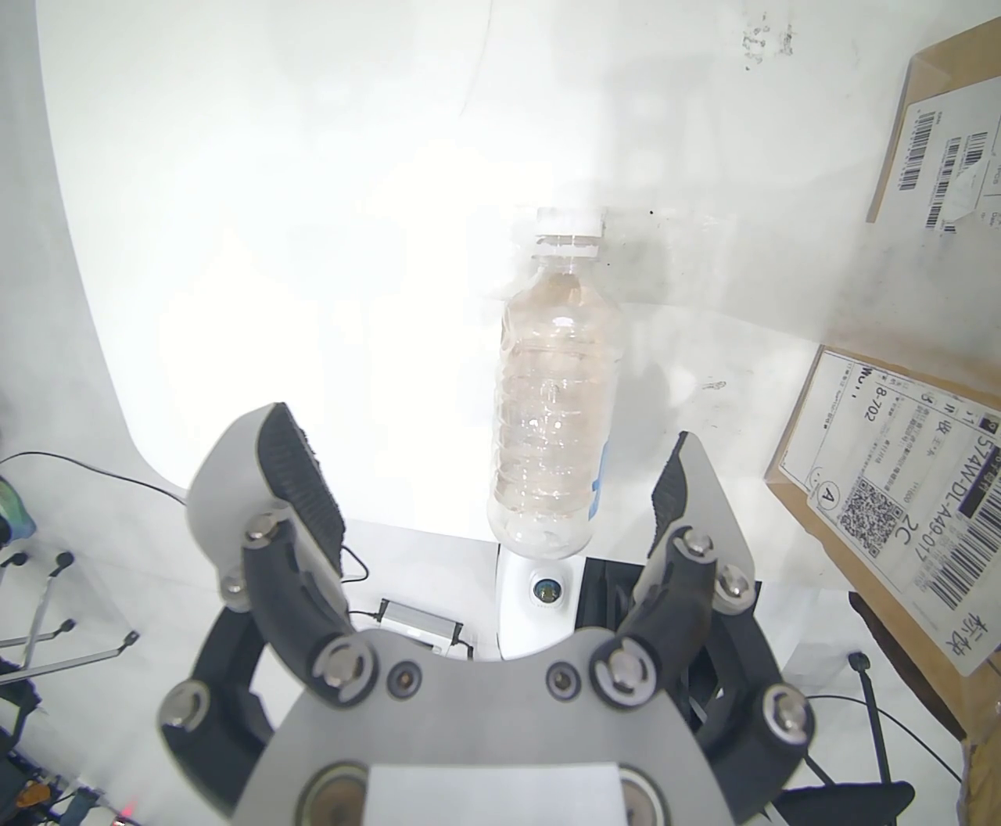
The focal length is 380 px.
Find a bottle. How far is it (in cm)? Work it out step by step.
Pixel: (556, 407)
Endpoints: (538, 558), (575, 214)
Size in the image = √((575 − 538)² + (558 − 214)²) = 346 px
True size ≈ 17.2 cm
Depth = focal length × true size / size in the image = 380 × 17.2 / 346 = 18.9 cm
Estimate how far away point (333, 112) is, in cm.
18.5
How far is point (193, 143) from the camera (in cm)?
19.9
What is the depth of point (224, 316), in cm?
24.2
